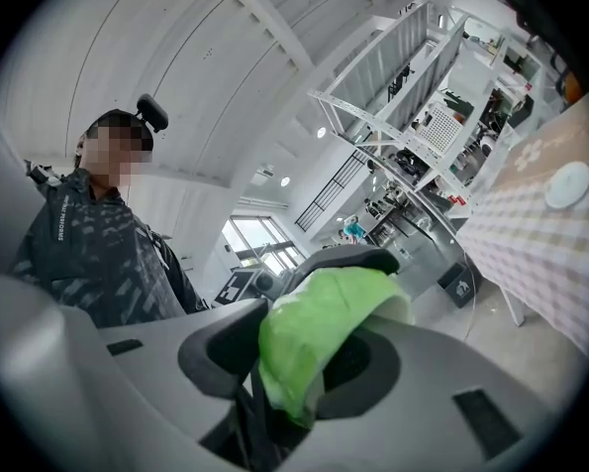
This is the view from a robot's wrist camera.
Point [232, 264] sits 139.1 in from the camera.
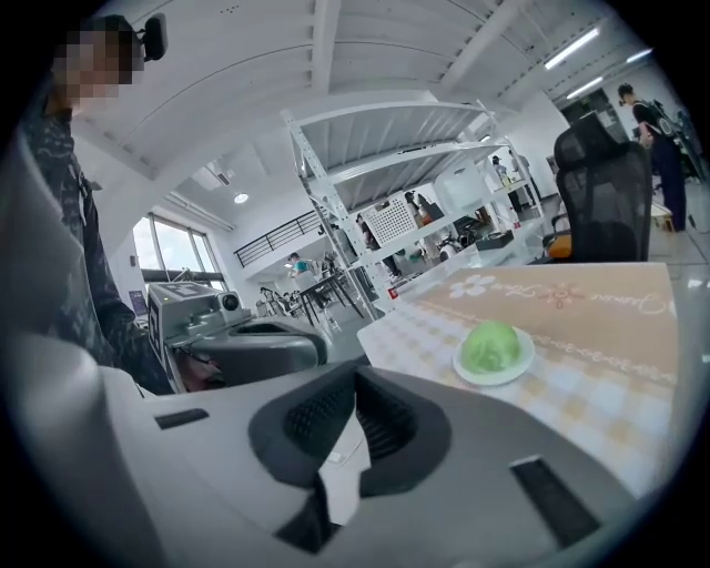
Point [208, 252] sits 190.5 in from the camera.
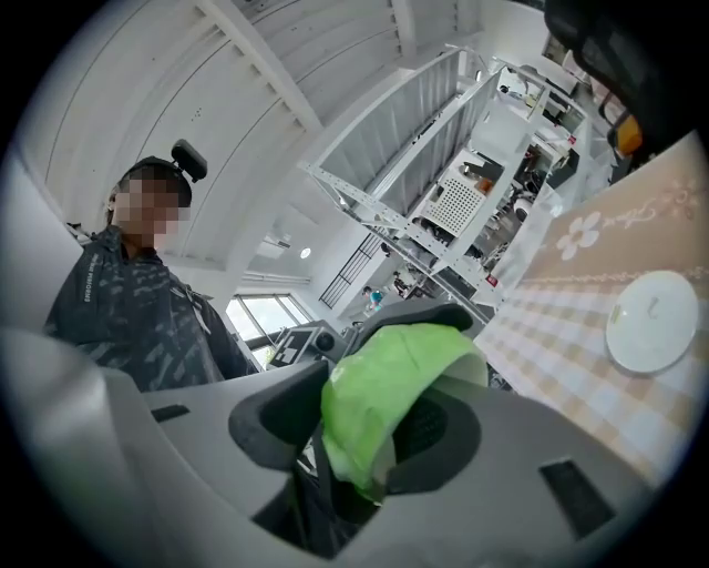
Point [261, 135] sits 46.8 in from the camera.
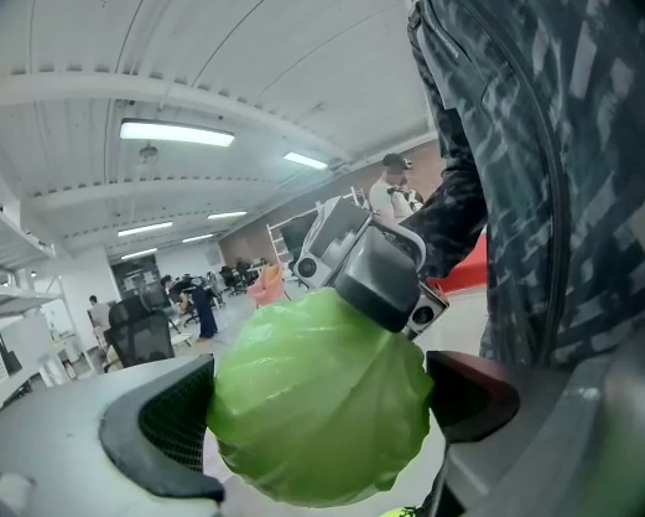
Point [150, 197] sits 108.4 in from the camera.
